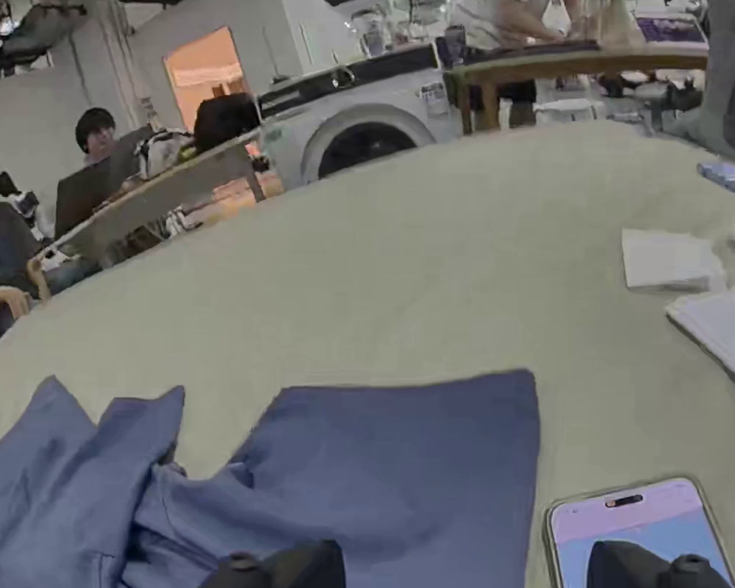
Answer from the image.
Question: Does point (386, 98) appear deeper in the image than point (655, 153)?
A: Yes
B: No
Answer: A: Yes

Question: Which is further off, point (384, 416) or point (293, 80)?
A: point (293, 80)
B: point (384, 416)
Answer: A: point (293, 80)

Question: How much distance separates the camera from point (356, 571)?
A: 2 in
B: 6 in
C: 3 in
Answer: B: 6 in

